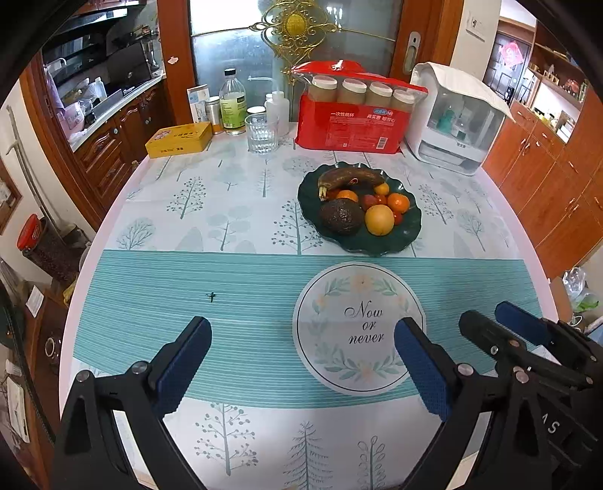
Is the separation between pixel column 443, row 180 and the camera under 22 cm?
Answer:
No
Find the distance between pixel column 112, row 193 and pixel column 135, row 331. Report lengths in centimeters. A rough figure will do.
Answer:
138 cm
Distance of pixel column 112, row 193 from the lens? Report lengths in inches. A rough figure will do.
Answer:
43 in
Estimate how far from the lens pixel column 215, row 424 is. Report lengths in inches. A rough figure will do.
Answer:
9 in
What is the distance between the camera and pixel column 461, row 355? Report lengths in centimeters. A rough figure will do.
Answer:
28 cm
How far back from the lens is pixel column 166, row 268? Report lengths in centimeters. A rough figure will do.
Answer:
34 cm
